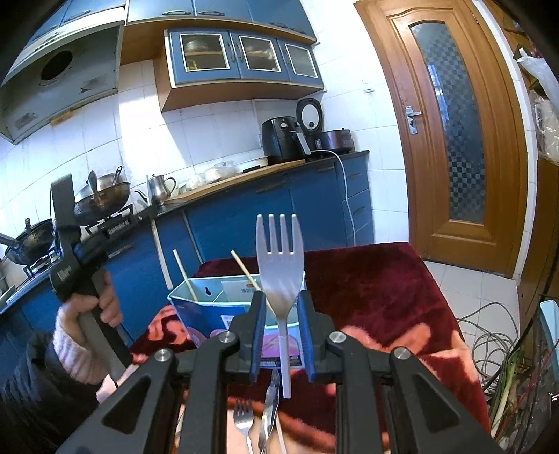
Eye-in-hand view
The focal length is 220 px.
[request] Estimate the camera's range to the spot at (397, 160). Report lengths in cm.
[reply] Looking through the camera, the spot at (397, 160) is about 117.7 centimeters away.
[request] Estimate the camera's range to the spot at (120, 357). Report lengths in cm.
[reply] Looking through the camera, the spot at (120, 357) is about 15.7 centimeters away.
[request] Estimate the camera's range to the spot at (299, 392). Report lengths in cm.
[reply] Looking through the camera, the spot at (299, 392) is about 20.9 centimeters away.
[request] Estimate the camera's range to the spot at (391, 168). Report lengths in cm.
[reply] Looking through the camera, the spot at (391, 168) is about 123.2 centimeters away.
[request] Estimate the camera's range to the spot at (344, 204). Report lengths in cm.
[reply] Looking through the camera, the spot at (344, 204) is about 123.0 centimeters away.
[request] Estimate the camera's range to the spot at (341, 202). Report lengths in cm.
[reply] Looking through the camera, the spot at (341, 202) is about 120.2 centimeters away.
